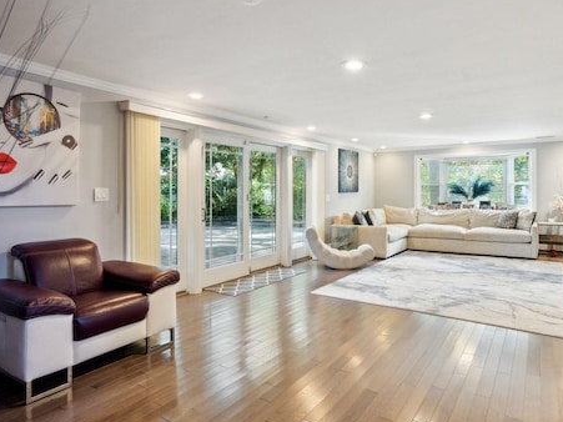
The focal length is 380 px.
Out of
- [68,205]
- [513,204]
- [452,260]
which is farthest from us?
[513,204]

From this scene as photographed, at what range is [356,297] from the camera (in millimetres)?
4332

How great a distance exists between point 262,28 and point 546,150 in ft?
23.2

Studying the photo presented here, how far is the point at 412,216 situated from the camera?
7954 millimetres

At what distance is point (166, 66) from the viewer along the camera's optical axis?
10.4ft

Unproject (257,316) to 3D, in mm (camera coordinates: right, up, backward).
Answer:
(-216, -1025, -3801)

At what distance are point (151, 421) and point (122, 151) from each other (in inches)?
102

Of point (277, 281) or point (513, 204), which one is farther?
point (513, 204)

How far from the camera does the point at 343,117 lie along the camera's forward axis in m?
5.15

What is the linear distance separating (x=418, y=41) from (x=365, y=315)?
253 centimetres

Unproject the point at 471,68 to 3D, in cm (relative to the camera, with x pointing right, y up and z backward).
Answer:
(158, 119, -297)

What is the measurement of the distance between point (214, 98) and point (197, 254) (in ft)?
6.14

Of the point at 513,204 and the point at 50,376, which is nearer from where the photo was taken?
the point at 50,376

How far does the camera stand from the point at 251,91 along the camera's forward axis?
3.88 m

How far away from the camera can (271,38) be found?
2511mm

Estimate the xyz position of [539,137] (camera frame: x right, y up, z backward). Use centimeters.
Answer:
(494, 140, -680)

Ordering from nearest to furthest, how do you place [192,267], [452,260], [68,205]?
[68,205], [192,267], [452,260]

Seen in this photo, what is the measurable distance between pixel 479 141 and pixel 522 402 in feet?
20.9

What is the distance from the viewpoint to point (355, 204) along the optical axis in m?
8.23

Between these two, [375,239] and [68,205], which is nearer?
[68,205]

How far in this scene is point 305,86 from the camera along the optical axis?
3.66m

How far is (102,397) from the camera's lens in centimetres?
248

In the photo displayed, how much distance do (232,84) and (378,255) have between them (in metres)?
4.16
